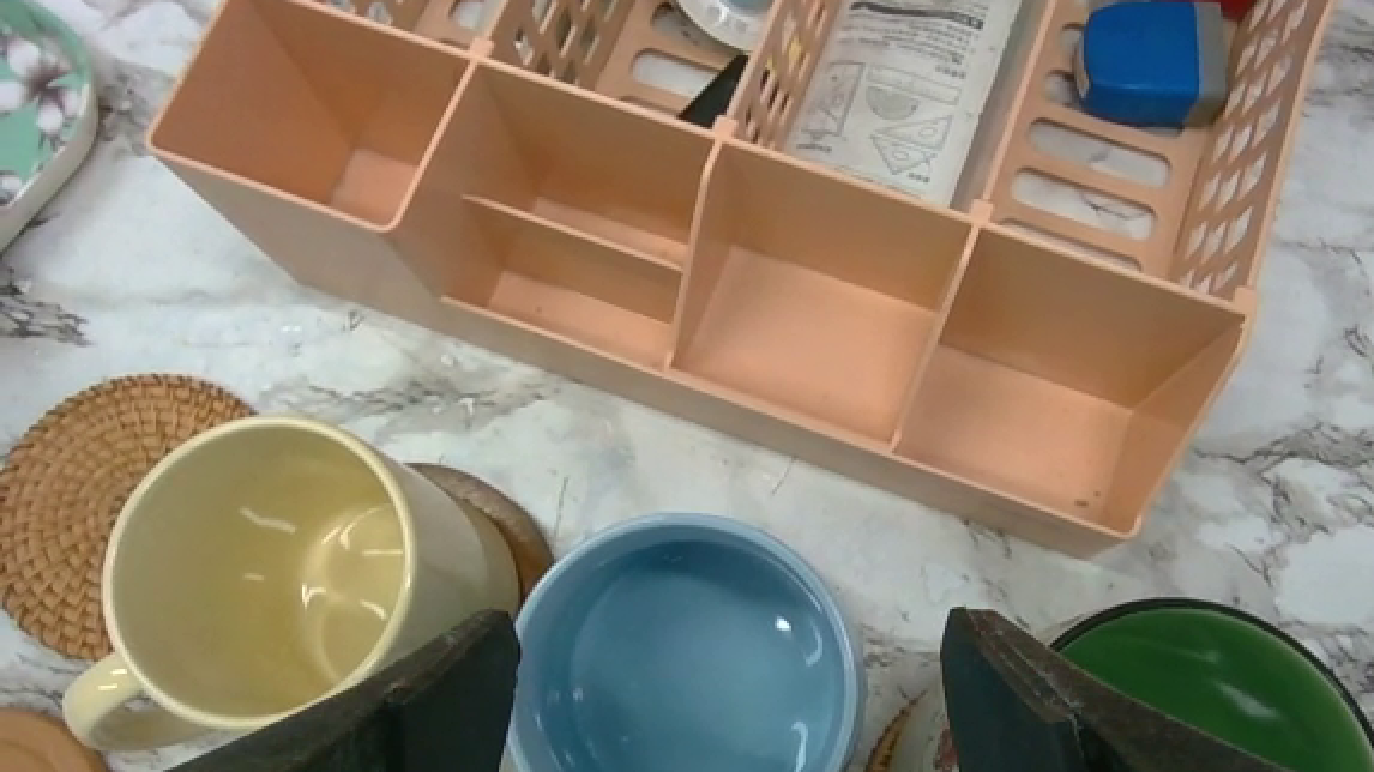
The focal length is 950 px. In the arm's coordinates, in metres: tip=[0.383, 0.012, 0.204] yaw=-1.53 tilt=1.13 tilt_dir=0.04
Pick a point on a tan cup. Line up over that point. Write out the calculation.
Tan cup: pixel (279, 559)
Where the gripper would land: (747, 692)
Error right in the image ~ -0.153 m
Error up in the image ~ 0.043 m
Image right, in the arm's axes = (cos(yaw), sin(yaw)) = (cos(-1.53), sin(-1.53)) = (0.041, -0.999)
Image up, in the arm's axes = (-sin(yaw), cos(yaw)) = (0.999, 0.041)
Move = error right * image right + error up * image up = -0.153 * (0.041, -0.999) + 0.043 * (0.999, 0.041) = (0.037, 0.155) m
Goal = tip + move = (0.383, 0.012) + (0.037, 0.155) = (0.420, 0.167) m
Distance to move = sqrt(0.037**2 + 0.155**2) = 0.159 m
Lined up before the move (within 0.02 m)? 0.159 >= 0.02, so no
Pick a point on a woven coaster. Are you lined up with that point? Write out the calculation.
Woven coaster: pixel (73, 471)
Where the gripper would land: (747, 692)
Error right in the image ~ -0.248 m
Error up in the image ~ 0.082 m
Image right, in the arm's axes = (cos(yaw), sin(yaw)) = (cos(-1.53), sin(-1.53)) = (0.041, -0.999)
Image up, in the arm's axes = (-sin(yaw), cos(yaw)) = (0.999, 0.041)
Move = error right * image right + error up * image up = -0.248 * (0.041, -0.999) + 0.082 * (0.999, 0.041) = (0.072, 0.251) m
Goal = tip + move = (0.383, 0.012) + (0.072, 0.251) = (0.455, 0.263) m
Distance to move = sqrt(0.072**2 + 0.251**2) = 0.261 m
Lined up (within 0.02 m)? 0.261 >= 0.02, so no
